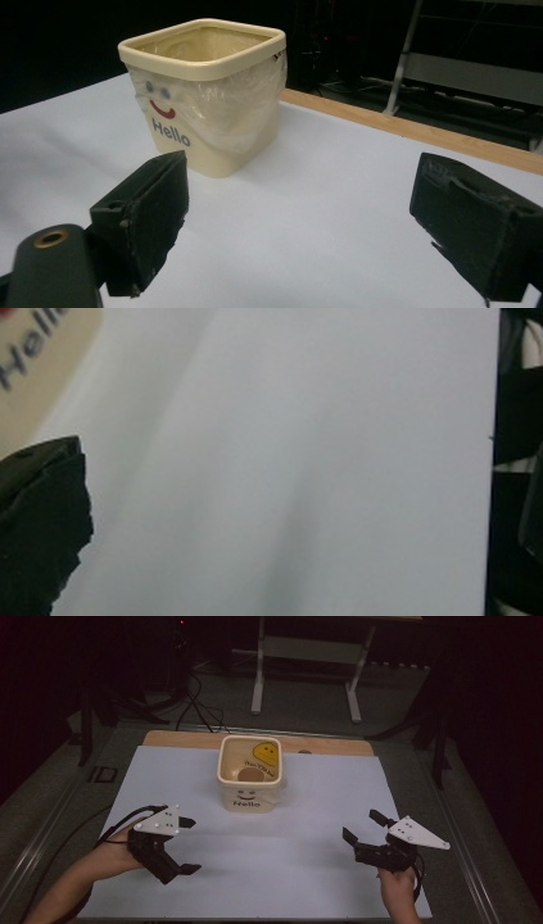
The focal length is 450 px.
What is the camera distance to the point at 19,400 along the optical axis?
24.4cm

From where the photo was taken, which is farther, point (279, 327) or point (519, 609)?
point (279, 327)

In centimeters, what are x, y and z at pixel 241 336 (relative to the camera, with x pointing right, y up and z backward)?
(-2.0, 8.6, -30.6)

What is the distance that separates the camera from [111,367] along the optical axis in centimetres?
29.3

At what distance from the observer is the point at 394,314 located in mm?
318

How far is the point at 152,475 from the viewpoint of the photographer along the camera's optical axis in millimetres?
259

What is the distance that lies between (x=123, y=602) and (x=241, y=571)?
2.41 inches

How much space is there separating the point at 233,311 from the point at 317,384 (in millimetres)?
84

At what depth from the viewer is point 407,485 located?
260mm

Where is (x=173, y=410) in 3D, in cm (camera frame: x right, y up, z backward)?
(-6.1, 3.2, -27.8)

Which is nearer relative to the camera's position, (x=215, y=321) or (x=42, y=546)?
(x=42, y=546)

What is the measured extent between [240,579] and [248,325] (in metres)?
0.173

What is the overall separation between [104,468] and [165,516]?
0.156ft

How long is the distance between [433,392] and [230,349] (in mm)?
136

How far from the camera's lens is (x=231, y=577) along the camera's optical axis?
0.235 meters

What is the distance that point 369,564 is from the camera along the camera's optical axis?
23.9 centimetres

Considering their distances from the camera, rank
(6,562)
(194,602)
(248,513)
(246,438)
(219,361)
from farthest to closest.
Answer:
(219,361)
(246,438)
(248,513)
(194,602)
(6,562)

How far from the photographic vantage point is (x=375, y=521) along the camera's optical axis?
0.250 m

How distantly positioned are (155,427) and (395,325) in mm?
179

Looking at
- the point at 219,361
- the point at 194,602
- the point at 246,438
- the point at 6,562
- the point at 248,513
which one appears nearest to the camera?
the point at 6,562

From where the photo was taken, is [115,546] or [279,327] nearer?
[115,546]

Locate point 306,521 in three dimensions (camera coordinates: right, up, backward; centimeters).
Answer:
(1.9, -3.2, -24.9)

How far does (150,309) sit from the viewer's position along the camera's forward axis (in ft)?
1.036
